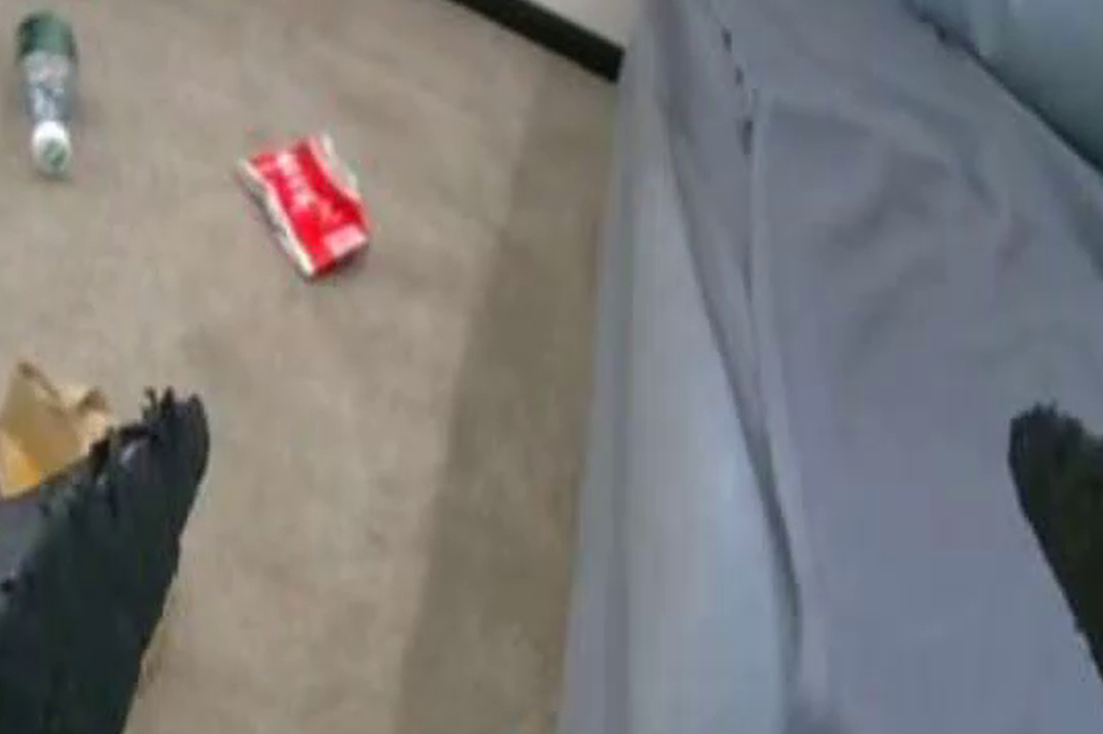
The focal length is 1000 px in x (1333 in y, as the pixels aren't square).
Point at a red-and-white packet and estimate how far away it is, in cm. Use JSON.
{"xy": [304, 184], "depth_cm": 102.1}
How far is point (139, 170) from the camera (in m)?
0.984
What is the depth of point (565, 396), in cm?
100.9
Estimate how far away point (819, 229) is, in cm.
56.1
